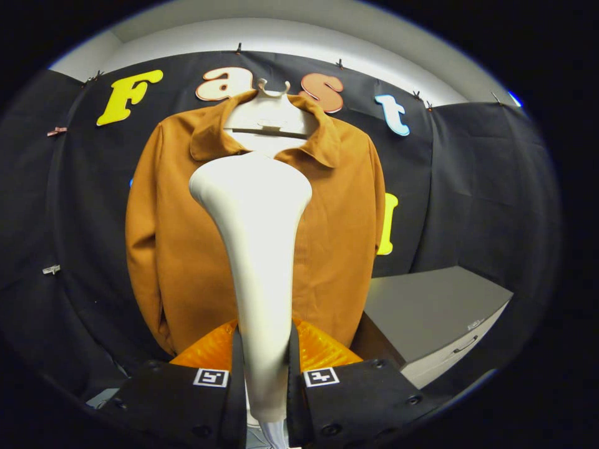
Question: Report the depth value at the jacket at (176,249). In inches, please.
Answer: Approx. 9.5 in.

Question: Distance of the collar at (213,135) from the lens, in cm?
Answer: Approx. 23.0 cm.

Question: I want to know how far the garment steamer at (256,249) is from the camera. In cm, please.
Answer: Approx. 10.7 cm.

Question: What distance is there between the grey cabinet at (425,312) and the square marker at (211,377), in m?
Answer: Approx. 0.418 m.

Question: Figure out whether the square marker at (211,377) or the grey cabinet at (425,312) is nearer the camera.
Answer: The square marker.

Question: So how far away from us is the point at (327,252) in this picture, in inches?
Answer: Approx. 12.4 in.

